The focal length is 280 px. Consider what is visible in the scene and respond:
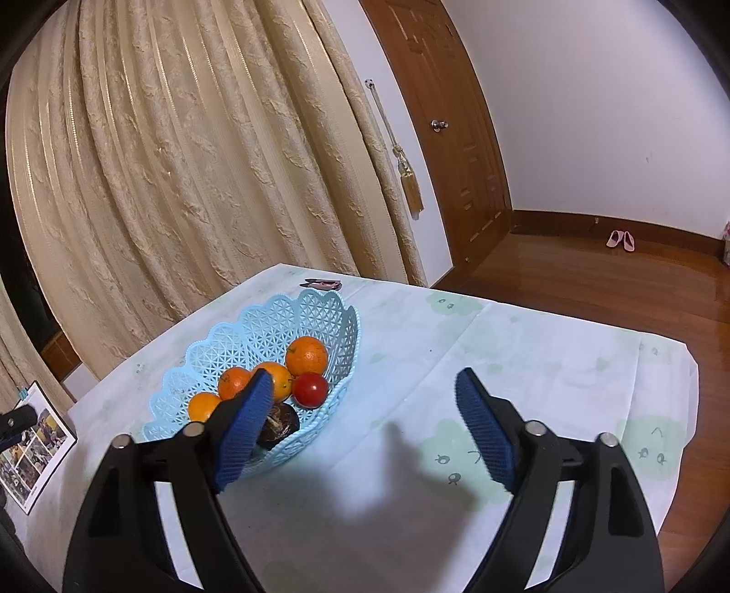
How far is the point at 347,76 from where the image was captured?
0.739 m

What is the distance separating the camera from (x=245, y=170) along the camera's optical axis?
70.8 centimetres

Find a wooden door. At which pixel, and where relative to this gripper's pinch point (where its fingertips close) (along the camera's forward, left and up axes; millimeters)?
(456, 136), offset (1305, -573, 1027)

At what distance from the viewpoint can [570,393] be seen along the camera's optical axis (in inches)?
5.40

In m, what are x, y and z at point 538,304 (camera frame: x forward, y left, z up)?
(1.299, -0.950, -0.026)

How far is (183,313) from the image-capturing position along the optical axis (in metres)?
0.616

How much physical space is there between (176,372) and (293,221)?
66.1 centimetres

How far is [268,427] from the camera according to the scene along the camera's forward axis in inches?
6.91

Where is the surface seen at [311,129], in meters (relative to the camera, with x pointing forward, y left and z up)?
(0.791, 0.167, 0.559)

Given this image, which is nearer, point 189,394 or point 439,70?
point 189,394

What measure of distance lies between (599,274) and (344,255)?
1.553 m

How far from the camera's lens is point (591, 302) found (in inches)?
44.60

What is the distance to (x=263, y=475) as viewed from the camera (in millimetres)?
166

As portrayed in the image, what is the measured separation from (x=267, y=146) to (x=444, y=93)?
1263mm

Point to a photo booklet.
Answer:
[32, 451]

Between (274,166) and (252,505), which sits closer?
(252,505)

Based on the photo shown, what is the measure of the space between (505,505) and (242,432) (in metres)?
0.131

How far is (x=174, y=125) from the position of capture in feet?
1.656

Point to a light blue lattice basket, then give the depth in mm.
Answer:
(256,329), 296 mm

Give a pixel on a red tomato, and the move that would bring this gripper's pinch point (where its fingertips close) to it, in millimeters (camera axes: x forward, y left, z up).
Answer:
[310,388], offset (74, 40, -31)

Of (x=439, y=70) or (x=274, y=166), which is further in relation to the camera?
(x=439, y=70)
